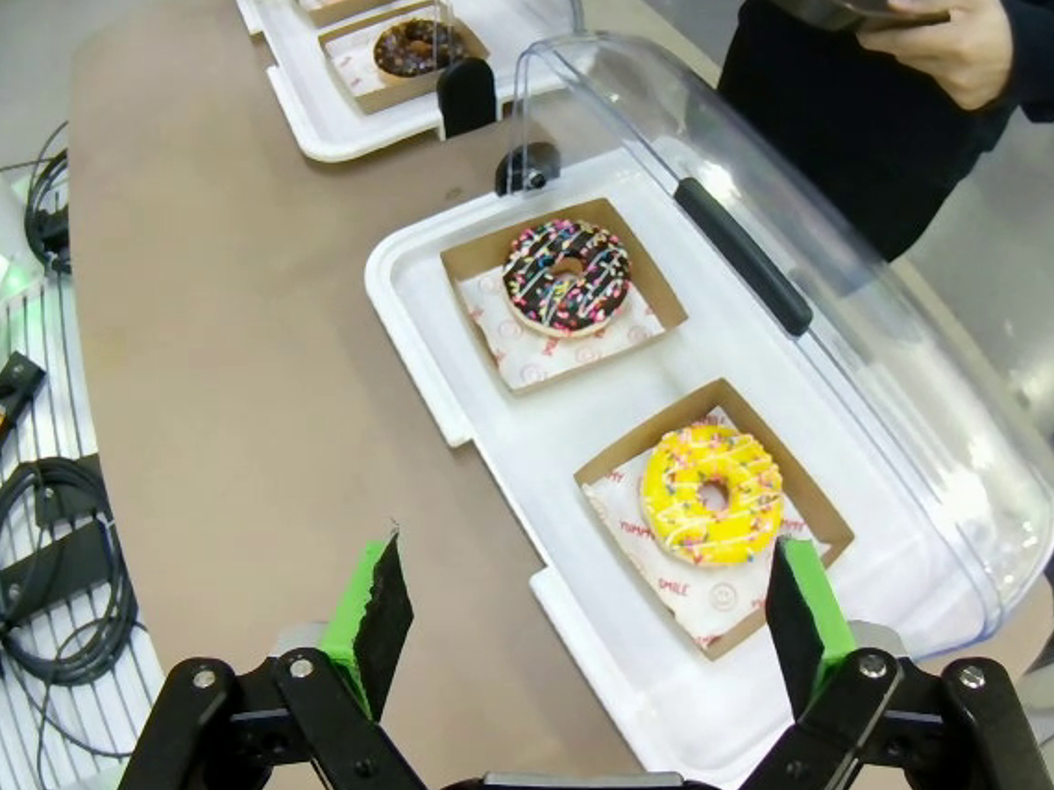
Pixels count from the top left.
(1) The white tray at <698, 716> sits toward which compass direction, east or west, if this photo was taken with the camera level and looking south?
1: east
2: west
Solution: 2
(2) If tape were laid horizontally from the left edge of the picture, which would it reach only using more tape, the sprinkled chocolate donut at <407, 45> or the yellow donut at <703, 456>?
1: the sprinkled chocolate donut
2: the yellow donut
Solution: 2
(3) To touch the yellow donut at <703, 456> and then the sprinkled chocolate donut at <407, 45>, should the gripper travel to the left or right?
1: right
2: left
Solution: 2
